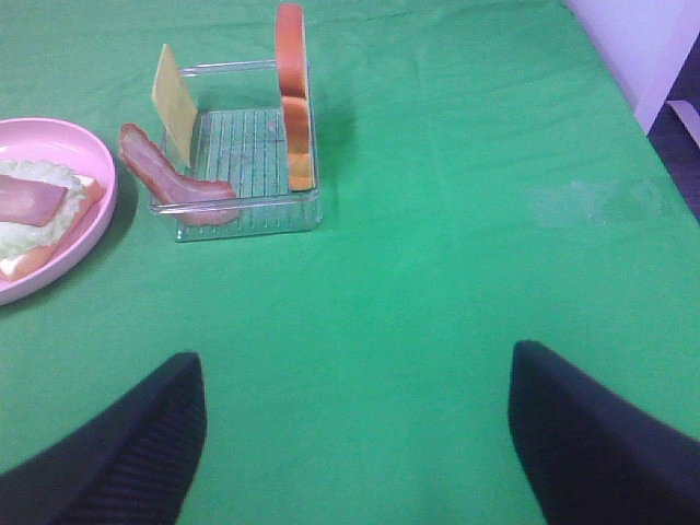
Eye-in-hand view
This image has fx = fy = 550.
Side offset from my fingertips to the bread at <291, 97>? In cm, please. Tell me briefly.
4 cm left, roughly.

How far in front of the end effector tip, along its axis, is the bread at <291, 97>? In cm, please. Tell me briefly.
Estimated 33 cm.

